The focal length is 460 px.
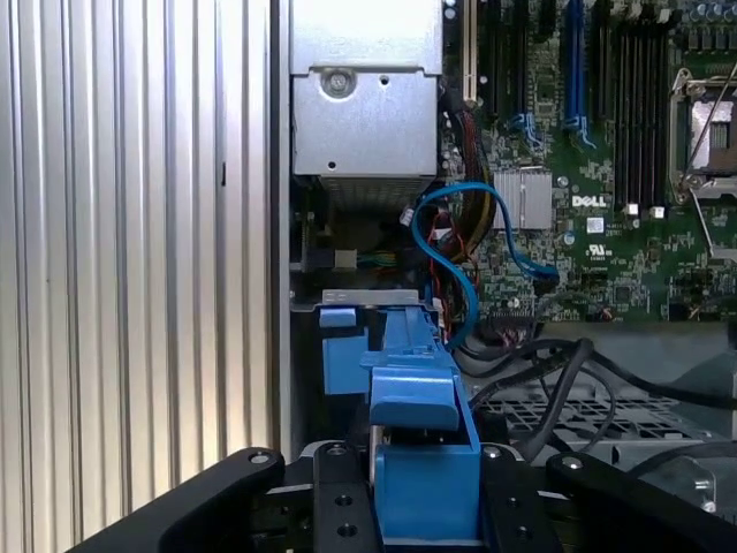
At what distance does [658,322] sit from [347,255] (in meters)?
0.266

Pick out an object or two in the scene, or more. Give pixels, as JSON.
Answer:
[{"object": "loose blue cable", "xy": [450, 267]}]

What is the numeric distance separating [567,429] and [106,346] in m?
0.341

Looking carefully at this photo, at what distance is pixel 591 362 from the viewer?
36.3 centimetres

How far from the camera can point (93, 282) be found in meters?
0.352

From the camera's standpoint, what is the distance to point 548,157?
13.53 inches

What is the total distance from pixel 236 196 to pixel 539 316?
0.825 feet

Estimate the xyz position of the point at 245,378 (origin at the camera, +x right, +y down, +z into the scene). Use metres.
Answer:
(-0.096, 0.075, 0.359)

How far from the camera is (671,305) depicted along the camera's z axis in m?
0.354

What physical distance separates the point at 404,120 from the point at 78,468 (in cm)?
36.2

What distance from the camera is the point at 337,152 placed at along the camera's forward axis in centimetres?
19.7

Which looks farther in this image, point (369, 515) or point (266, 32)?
point (266, 32)

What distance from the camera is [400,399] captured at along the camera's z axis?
10.4 centimetres

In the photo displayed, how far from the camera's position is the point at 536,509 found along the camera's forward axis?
9.0cm

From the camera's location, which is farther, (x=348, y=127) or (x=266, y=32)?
(x=266, y=32)

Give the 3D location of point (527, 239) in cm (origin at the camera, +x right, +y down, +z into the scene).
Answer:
(12.2, -3.3, 34.7)

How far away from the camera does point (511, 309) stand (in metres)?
0.348

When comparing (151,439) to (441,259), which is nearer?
(441,259)
